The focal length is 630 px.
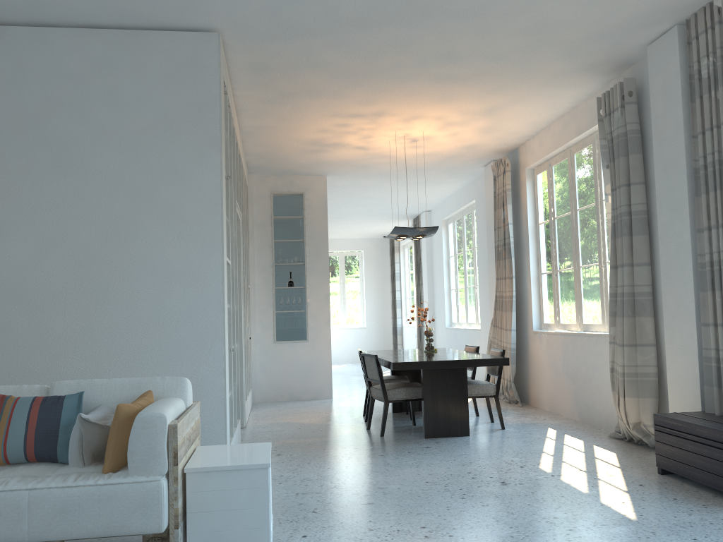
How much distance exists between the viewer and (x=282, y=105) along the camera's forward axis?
241 inches

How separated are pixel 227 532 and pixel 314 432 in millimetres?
3517

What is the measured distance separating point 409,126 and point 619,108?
2.33 meters

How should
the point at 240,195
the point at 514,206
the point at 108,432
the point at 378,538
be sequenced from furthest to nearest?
1. the point at 514,206
2. the point at 240,195
3. the point at 378,538
4. the point at 108,432

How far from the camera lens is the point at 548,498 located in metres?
3.82

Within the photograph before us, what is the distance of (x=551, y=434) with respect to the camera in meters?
5.84

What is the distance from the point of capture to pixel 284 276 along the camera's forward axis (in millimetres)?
8972

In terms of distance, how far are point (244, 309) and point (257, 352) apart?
5.74 feet

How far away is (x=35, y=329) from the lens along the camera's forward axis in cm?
418

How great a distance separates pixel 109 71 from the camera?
14.3 ft

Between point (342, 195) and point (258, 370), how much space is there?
347 centimetres

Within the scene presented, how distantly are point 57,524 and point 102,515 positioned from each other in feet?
0.58

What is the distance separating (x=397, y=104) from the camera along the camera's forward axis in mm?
6189

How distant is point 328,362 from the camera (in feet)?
29.5

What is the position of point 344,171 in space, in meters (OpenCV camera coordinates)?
(-0.24, -1.53, 8.94)

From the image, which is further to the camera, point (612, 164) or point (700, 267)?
point (612, 164)

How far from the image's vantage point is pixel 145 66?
173 inches

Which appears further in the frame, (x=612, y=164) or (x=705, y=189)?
(x=612, y=164)

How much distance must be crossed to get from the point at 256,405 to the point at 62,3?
18.6 feet

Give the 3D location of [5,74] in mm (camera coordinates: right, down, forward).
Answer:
(-2425, -1393, 4262)

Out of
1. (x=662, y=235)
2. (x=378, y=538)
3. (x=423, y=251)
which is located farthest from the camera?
(x=423, y=251)

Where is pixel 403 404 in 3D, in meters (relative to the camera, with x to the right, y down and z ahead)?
(0.50, 1.49, 7.46)

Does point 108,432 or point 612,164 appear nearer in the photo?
point 108,432
